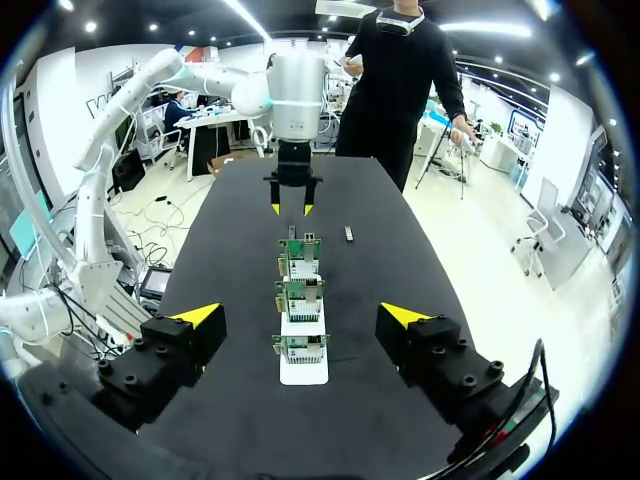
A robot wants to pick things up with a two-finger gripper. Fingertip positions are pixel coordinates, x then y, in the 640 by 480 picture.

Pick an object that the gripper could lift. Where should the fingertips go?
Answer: [[267, 340], [334, 346]]

